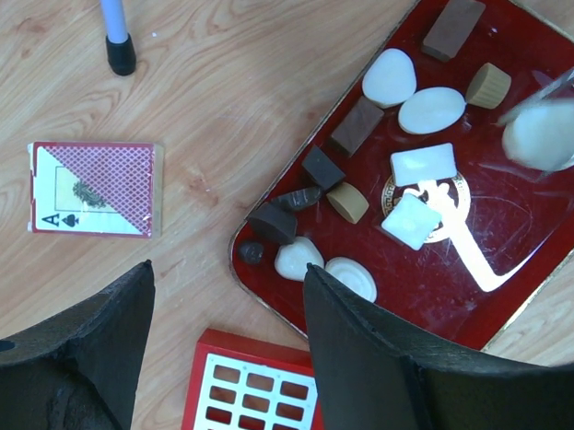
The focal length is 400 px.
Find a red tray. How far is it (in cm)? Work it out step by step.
Position in the image: (533, 216)
Edges: (375, 278), (568, 37)
Apparent span = sqrt((568 - 375)^2 + (278 - 37)^2) = 309 px
Real span ≈ 18.2 cm
Depth = focal length * real span / apparent span = 400 * 18.2 / 309 = 23.6 cm
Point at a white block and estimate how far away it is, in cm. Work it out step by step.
Position in the image: (421, 165)
Edges: (392, 171), (455, 159)
Apparent span = sqrt((455 - 392)^2 + (171 - 159)^2) = 64 px
Real span ≈ 3.8 cm
Depth = focal length * real span / apparent span = 400 * 3.8 / 64 = 23.8 cm
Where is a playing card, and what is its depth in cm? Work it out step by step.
Position in the image: (96, 191)
Edges: (32, 188), (161, 190)
Apparent span = sqrt((161 - 32)^2 + (190 - 188)^2) = 129 px
Real span ≈ 9.3 cm
Depth = focal length * real span / apparent span = 400 * 9.3 / 129 = 28.8 cm
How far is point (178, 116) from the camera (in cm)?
28.6
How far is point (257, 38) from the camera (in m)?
0.276
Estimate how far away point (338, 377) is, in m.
0.101
